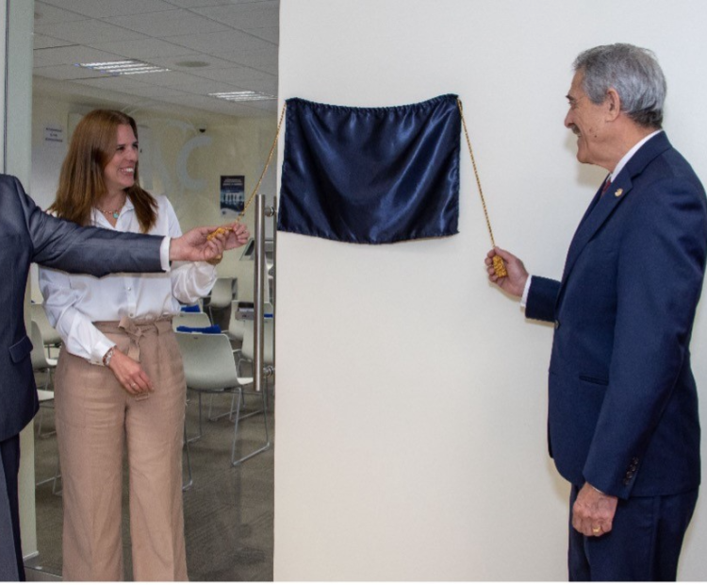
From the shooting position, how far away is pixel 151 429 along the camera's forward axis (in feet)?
8.35

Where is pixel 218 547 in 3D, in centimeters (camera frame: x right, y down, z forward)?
(-54, 101, 302)

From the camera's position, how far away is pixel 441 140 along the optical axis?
2484 millimetres

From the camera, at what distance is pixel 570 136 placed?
234 centimetres

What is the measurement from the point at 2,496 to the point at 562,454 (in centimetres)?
145

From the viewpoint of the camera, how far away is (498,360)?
2.48 meters

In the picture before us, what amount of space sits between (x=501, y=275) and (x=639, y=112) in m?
0.70

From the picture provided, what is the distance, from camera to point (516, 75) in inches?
93.9

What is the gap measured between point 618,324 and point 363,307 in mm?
1138

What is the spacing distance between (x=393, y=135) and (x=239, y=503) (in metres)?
1.55

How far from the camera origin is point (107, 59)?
3.06 meters

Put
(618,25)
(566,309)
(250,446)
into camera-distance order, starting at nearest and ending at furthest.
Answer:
(566,309), (618,25), (250,446)

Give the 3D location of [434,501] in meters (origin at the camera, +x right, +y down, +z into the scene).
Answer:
(0.28, 0.72, 2.61)

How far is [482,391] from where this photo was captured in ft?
8.23

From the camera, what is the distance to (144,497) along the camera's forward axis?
8.45 ft

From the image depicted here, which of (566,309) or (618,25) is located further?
(618,25)

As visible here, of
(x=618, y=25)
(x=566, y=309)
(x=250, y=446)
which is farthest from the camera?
(x=250, y=446)

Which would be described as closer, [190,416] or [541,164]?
[541,164]

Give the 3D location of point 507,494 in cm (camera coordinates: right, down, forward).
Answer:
(51, 66, 250)

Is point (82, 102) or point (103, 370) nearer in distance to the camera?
point (103, 370)

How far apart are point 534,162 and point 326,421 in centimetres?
115

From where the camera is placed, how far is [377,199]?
8.50ft

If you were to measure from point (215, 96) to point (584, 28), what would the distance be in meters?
1.37
